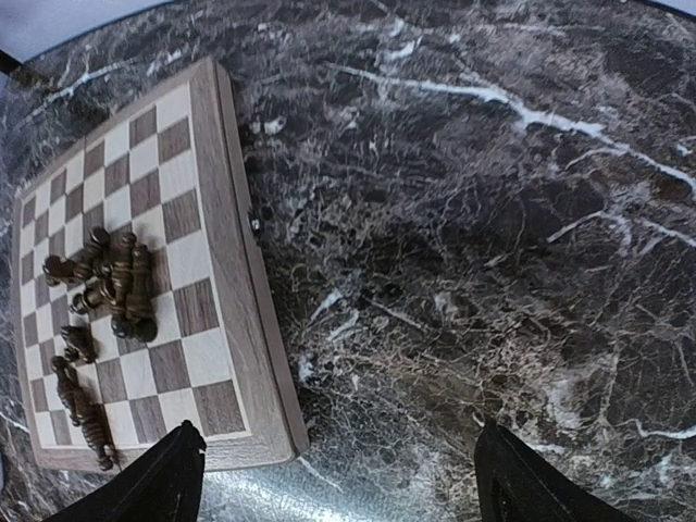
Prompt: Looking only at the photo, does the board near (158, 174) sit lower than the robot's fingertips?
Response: No.

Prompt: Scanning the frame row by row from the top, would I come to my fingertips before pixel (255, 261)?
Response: No.

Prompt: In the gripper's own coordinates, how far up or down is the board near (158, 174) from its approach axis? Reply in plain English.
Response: The up/down move of the end effector in its own frame that lines it up with the board near (158, 174) is 0.040 m up.

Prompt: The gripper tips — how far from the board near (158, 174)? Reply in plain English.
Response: Straight-line range from the fingertips to the board near (158, 174): 0.225 m.

